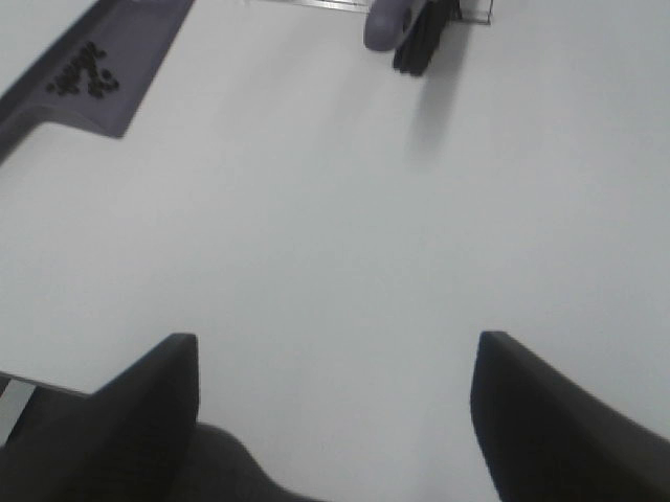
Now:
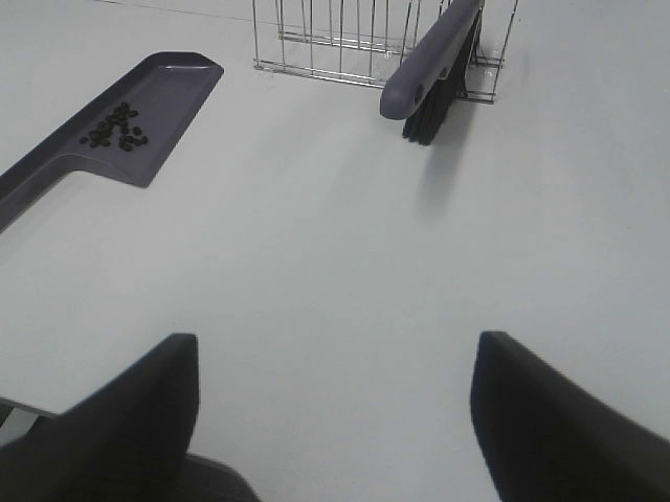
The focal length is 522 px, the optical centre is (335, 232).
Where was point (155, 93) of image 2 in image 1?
[122, 29]
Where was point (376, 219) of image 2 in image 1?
[366, 162]
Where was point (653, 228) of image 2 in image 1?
[658, 158]
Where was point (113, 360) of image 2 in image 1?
[102, 325]
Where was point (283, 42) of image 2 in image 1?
out of view
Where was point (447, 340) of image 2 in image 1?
[442, 289]
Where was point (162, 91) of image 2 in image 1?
[130, 26]
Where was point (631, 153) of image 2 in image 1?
[637, 75]
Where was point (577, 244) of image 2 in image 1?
[577, 179]
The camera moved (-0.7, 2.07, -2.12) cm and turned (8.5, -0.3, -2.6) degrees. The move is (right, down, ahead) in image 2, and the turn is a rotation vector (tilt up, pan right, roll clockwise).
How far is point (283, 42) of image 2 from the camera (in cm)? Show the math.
Same point in image 1: out of view, so can't triangulate
Depth by eye ≈ 68.5 cm
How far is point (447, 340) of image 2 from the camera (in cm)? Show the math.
Same point in image 1: (442, 289)
Lens distortion: small
Without the rotation = (442, 289) rotated by (-8.5, 0.3, 2.6) degrees = (443, 374)
Parallax in y = 374 - 340 = 34 px
Pixels from centre = 374 - 232 = 142 px
Depth = (focal length × move down - pixels from centre × move ahead) / parallax = (522 × 2.07 - 142 × (-2.12)) / 34 = (1080.54 - (-301.04)) / 34 = 1381.58 / 34 = 40.6 cm
